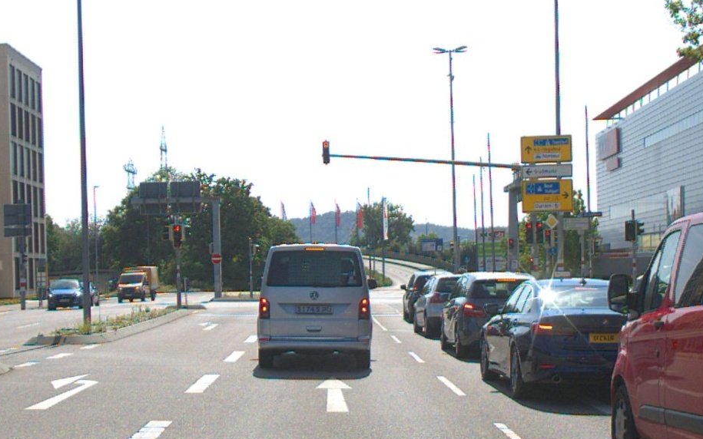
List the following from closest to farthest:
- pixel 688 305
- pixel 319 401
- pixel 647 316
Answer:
pixel 688 305 < pixel 647 316 < pixel 319 401

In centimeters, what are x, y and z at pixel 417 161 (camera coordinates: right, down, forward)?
(257, -216, 4864)

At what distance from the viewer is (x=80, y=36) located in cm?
2953

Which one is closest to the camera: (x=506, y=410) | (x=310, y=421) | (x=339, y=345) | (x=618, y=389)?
(x=618, y=389)

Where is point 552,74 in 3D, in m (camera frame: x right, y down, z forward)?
(8.01, -5.49, 49.94)

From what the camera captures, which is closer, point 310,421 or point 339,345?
point 310,421

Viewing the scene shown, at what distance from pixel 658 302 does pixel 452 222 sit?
66.3 m

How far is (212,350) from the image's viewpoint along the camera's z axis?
24927 mm

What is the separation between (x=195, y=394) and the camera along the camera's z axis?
15612 millimetres

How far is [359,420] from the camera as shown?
12.9 m

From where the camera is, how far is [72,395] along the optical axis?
1519cm

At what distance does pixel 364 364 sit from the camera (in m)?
20.1

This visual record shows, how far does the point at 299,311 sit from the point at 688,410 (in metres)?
11.5

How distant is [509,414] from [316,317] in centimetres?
645

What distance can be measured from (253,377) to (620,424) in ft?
29.1

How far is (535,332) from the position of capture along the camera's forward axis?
15.0 m

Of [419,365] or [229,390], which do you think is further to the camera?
[419,365]

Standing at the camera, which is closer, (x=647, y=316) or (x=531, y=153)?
(x=647, y=316)

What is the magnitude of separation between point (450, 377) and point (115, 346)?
1011 cm

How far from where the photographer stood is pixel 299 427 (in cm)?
1221

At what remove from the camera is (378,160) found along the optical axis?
48.6 meters

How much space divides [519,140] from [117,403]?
3577 centimetres

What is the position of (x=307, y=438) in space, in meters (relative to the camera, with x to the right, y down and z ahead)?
(-0.40, 1.92, 11.33)
